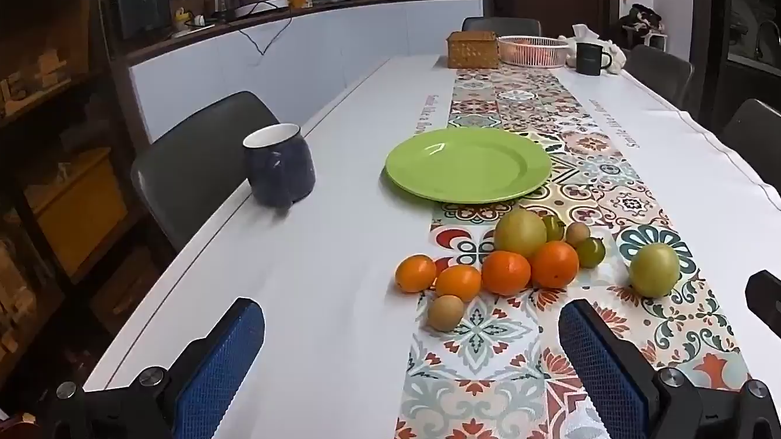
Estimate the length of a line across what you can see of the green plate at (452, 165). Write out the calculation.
True span ≈ 21.8 cm
Edge pixels: (385, 163), (551, 168)
Span in the image = √((551 − 385)² + (168 − 163)²) = 166 px
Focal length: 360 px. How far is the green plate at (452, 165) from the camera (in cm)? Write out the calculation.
Depth = focal length × true span ÷ span in the image = 360 × 21.8 ÷ 166 = 47.3 cm
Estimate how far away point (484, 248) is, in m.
0.346
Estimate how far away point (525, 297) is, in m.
0.286
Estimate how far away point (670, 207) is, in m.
0.371
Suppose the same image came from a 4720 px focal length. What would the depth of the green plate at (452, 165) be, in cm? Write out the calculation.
Depth = focal length × true span ÷ span in the image = 4720 × 21.8 ÷ 166 = 619.9 cm
